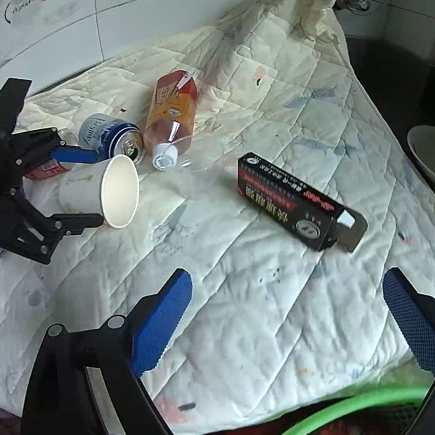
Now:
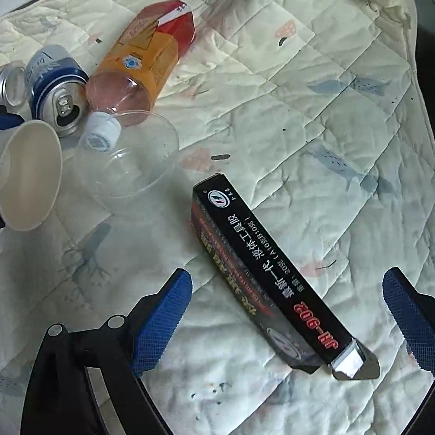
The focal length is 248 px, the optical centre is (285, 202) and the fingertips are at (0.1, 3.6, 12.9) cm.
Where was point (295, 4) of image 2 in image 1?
[259, 55]
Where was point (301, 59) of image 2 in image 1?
[274, 90]
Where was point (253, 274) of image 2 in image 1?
[279, 185]
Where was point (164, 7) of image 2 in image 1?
[174, 76]
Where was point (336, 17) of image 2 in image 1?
[288, 54]
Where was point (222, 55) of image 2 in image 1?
[222, 101]
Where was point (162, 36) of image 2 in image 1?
[184, 95]
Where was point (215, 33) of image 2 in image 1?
[212, 87]
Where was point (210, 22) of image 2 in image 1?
[206, 81]
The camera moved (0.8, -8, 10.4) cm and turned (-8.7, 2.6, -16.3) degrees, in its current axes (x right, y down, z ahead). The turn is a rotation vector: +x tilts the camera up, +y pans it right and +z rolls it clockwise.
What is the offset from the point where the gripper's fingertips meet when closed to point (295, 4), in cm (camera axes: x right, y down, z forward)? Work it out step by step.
In image 1: (259, 55)
Lens distortion: too large to triangulate
Depth ≈ 19.1 cm
Right of the camera ≈ 1.0 cm
Down from the camera ≈ -20.0 cm
Offset = (right, down, depth) - fingertips = (1.0, -20.0, 19.1) - (0.1, 3.6, 12.9) = (0.9, -23.6, 6.2) cm
Between the fingers? no
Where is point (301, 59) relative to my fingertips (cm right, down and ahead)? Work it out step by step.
In image 1: (274, 90)
Lens distortion: too large to triangulate
Depth ≈ 24.6 cm
Right of the camera ≈ 1.8 cm
Down from the camera ≈ -16.1 cm
Offset = (right, down, depth) - fingertips = (1.8, -16.1, 24.6) - (0.1, 3.6, 12.9) = (1.7, -19.7, 11.7) cm
Between the fingers? no
